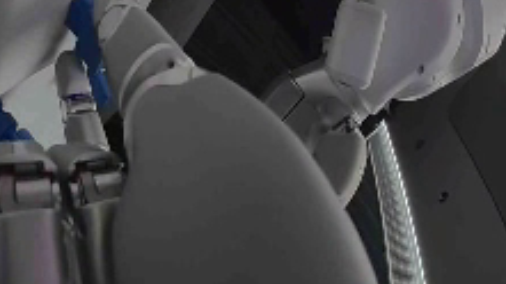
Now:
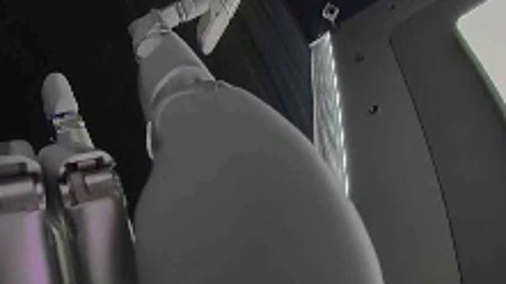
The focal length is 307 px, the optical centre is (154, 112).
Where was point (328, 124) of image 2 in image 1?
[397, 223]
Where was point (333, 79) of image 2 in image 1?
[396, 172]
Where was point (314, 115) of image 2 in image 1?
[382, 216]
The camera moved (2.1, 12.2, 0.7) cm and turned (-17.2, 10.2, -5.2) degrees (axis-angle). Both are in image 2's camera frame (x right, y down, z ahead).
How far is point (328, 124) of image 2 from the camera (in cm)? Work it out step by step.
Match in image 1: (397, 223)
Lens distortion: too large to triangulate
Depth ≈ 226.6 cm
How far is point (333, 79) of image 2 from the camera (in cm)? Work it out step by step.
Match in image 1: (396, 172)
Lens distortion: too large to triangulate
Depth ≈ 252.0 cm
